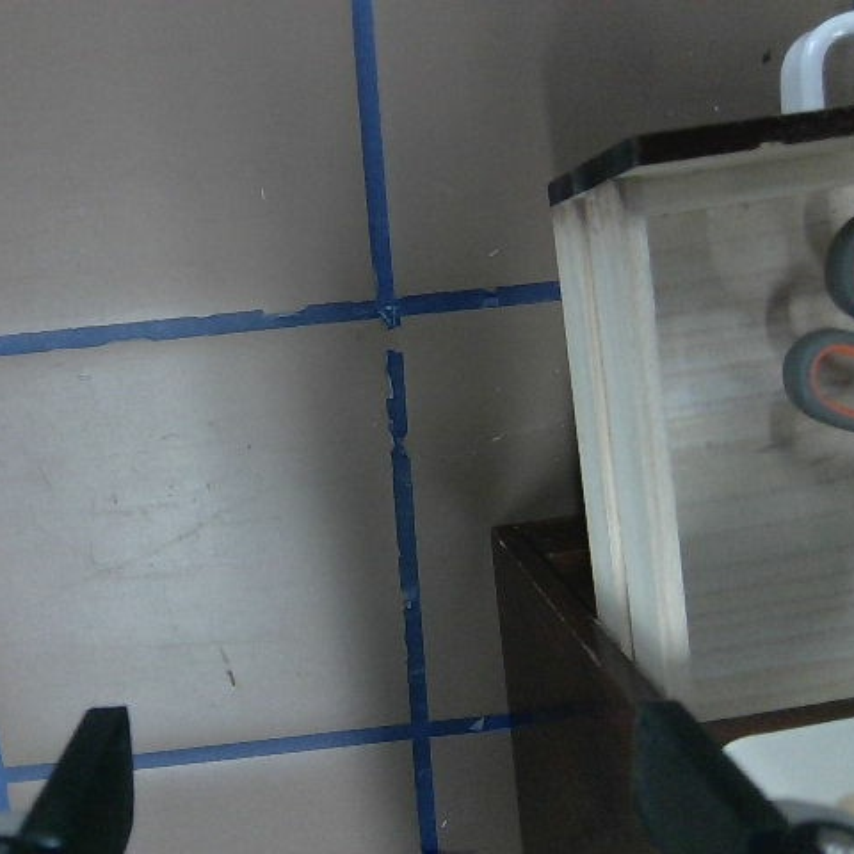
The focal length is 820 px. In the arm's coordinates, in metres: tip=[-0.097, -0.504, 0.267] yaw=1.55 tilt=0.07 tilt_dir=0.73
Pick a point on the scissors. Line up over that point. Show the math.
Scissors: at (808, 356)
Spot straight below the gripper: (314, 454)
Error right in the picture ≈ 0.181 m
Error up in the picture ≈ 0.056 m
Picture right, in the arm's axes = (cos(yaw), sin(yaw)) = (cos(1.55), sin(1.55)) = (0.021, 1.000)
Picture up, in the arm's axes = (-sin(yaw), cos(yaw)) = (-1.000, 0.021)
Move = error right × picture right + error up × picture up = 0.181 × (0.021, 1.000) + 0.056 × (-1.000, 0.021) = (-0.052, 0.182) m
Goal = tip + move = (-0.097, -0.504) + (-0.052, 0.182) = (-0.149, -0.322) m
Length of the move = √((-0.052)² + 0.182²) = 0.189 m
Already lined up (within 0.02 m)? 0.189 ≥ 0.02, so no
